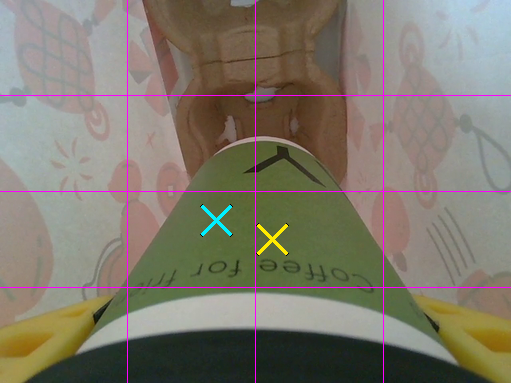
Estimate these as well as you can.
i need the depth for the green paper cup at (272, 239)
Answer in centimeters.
6.4
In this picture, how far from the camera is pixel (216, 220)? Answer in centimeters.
7.3
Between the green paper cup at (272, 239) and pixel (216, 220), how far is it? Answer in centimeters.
1.5
